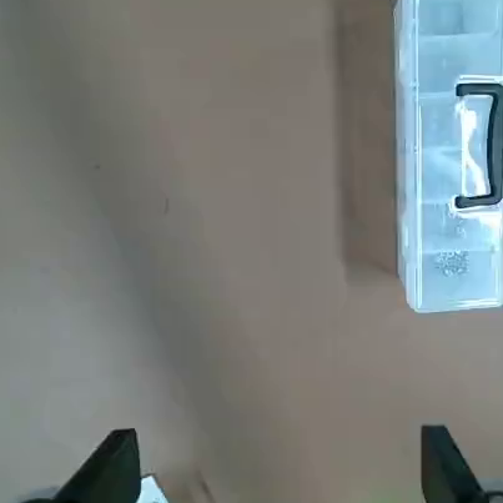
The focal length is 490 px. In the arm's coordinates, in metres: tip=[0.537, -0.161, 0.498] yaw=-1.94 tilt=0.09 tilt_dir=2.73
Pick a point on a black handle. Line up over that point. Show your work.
Black handle: at (497, 121)
Where the gripper would land: (307, 225)
Error right in the picture ≈ 0.197 m
Error up in the picture ≈ 0.121 m
Picture right, in the arm's axes = (cos(yaw), sin(yaw)) = (cos(-1.94), sin(-1.94)) = (-0.361, -0.933)
Picture up, in the arm's axes = (-sin(yaw), cos(yaw)) = (0.933, -0.361)
Move = error right × picture right + error up × picture up = 0.197 × (-0.361, -0.933) + 0.121 × (0.933, -0.361) = (0.042, -0.227) m
New position = tip + move = (0.537, -0.161) + (0.042, -0.227) = (0.579, -0.388) m
Length of the move = √(0.042² + (-0.227)²) = 0.231 m
Lined up already (within 0.02 m)? 0.231 ≥ 0.02, so no
